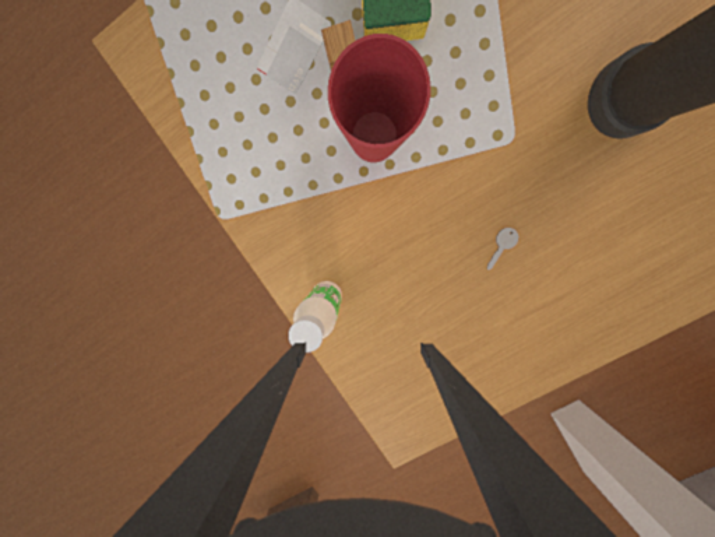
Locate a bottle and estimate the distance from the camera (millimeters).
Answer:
[316,315], 235 millimeters

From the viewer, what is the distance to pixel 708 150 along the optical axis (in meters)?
0.295

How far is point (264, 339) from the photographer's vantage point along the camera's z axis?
3.926ft

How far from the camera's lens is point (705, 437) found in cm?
121.5

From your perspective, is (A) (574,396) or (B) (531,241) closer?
(B) (531,241)

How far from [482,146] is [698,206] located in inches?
11.02

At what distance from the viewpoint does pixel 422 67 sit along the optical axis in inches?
7.75

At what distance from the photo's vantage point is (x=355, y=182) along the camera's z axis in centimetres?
31.3

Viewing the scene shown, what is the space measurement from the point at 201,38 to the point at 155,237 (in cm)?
112.0

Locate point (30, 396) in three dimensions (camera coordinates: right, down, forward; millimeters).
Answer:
(-1714, 669, 1295)

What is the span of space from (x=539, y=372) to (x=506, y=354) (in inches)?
2.22

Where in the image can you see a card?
[293,45]

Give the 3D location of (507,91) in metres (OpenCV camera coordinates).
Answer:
(0.176, -0.207, 0.290)

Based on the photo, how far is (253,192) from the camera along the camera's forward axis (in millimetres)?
319

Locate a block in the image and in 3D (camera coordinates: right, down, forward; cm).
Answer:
(337, 39), at (-2.1, -23.8, 25.8)

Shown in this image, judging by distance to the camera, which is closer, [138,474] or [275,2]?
[275,2]

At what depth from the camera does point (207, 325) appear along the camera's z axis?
3.915ft

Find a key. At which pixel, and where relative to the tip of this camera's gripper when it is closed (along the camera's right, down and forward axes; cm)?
(503, 244), offset (18.5, -7.5, 18.2)

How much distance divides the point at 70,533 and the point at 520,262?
8.867ft

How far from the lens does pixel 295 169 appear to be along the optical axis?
1.026ft

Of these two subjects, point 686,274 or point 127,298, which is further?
point 127,298

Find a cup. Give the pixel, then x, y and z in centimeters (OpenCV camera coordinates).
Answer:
(379, 94), at (2.3, -18.4, 26.1)
